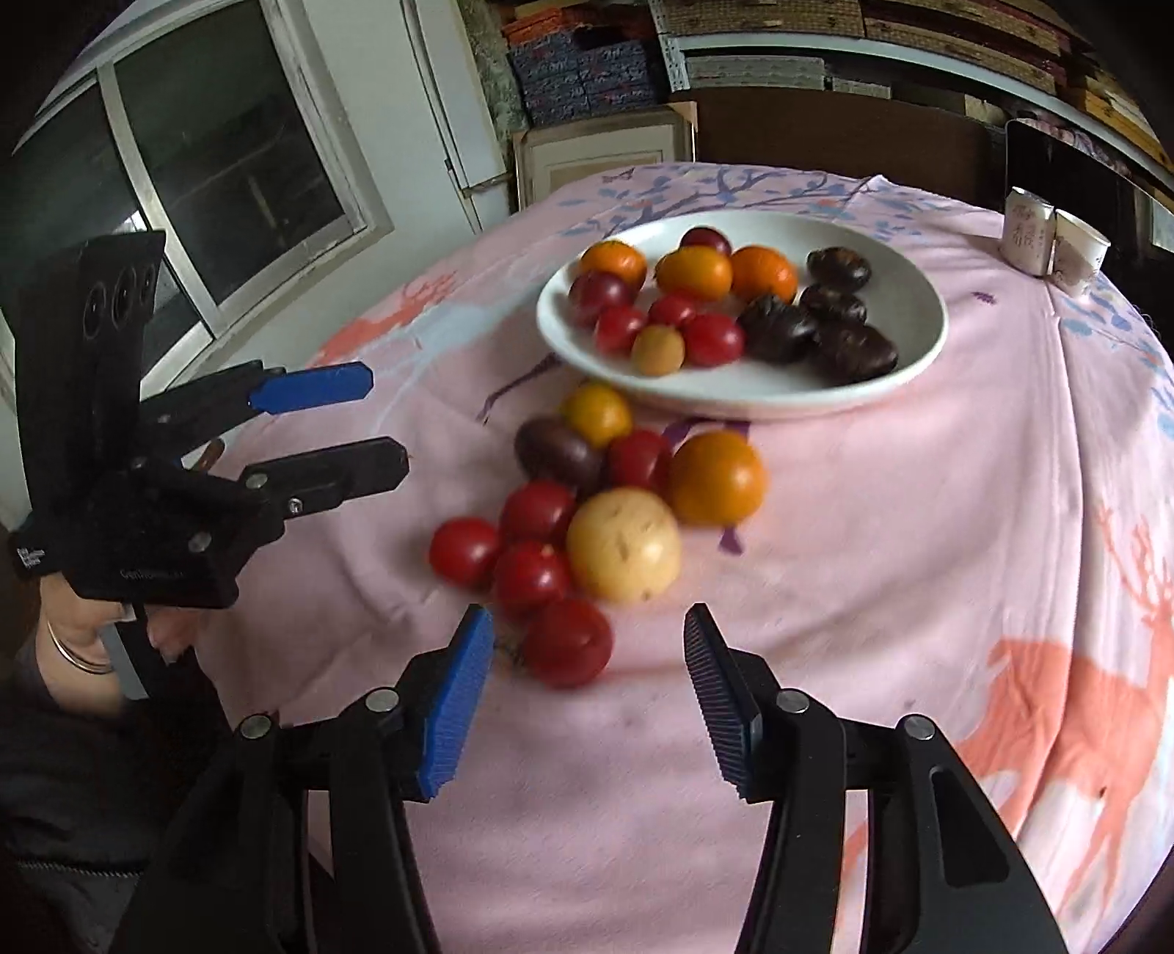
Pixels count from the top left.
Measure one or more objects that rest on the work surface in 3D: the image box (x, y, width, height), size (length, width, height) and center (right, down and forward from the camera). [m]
1. yellow potato: [566, 488, 116, 115], [0.038, 0.035, 0.029], [0.014, 0.029, 0.159] m

